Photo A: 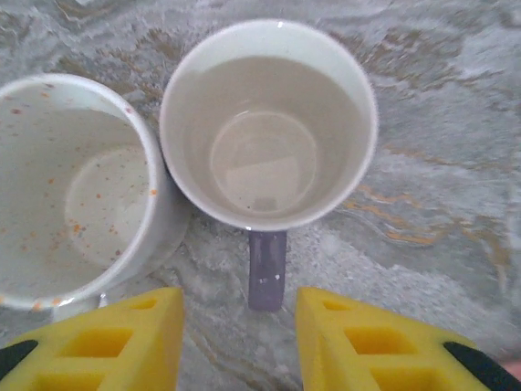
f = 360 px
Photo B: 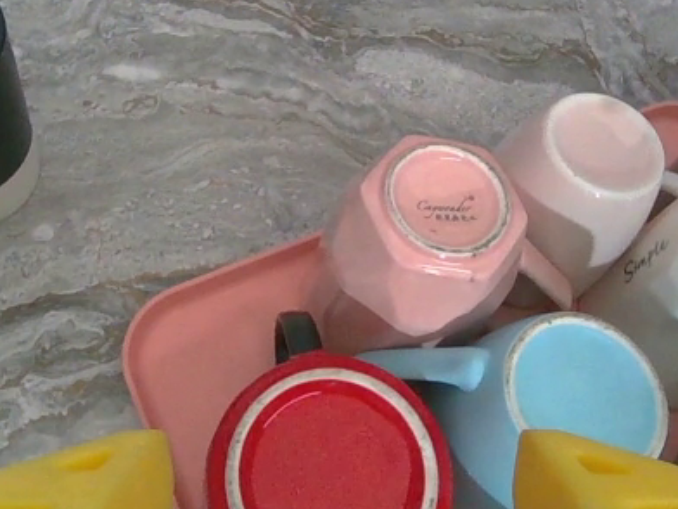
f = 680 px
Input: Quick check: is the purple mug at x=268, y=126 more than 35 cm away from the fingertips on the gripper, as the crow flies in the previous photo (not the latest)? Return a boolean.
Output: false
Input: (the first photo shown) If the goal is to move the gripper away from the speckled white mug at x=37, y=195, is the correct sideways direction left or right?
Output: right
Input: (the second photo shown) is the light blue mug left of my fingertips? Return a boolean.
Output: false
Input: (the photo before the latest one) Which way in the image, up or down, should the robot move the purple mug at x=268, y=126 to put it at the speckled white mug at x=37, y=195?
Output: down
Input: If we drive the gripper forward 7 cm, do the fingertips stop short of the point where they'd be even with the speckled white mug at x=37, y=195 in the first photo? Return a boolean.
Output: true
